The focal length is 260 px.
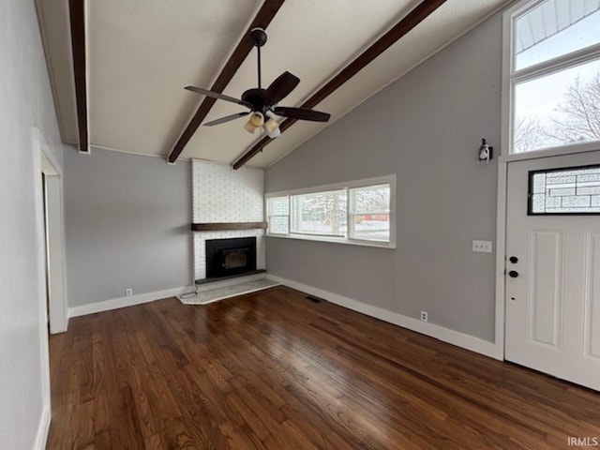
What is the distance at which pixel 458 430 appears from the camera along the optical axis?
179cm

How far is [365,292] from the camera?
387 cm

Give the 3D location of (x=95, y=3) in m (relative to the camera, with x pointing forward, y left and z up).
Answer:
(2.08, 1.66, 1.79)

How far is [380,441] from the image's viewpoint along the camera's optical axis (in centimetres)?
171

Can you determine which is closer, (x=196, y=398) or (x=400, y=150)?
(x=196, y=398)

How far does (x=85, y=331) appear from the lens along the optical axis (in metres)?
3.34

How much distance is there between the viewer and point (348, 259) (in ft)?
13.5

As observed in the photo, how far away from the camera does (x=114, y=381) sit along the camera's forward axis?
2.34 meters

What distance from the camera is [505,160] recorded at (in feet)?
8.32

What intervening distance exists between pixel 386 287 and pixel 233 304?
249 centimetres

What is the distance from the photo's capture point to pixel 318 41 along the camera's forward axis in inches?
107

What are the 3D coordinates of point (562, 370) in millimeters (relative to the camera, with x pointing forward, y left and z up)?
(2305, -2352, -1308)

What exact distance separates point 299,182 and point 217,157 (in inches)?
64.8

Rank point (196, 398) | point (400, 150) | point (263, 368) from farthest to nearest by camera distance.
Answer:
1. point (400, 150)
2. point (263, 368)
3. point (196, 398)

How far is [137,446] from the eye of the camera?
168cm

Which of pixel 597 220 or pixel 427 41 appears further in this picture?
pixel 427 41

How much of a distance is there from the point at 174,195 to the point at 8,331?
3.87 meters

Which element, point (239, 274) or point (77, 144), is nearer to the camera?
point (77, 144)

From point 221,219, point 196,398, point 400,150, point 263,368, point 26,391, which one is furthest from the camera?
point 221,219

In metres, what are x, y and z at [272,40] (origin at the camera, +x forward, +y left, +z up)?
(2.62, 0.28, 1.88)

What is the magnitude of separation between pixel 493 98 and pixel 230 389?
375cm

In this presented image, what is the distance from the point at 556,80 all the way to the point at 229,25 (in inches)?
120

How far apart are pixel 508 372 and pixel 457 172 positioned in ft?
6.72
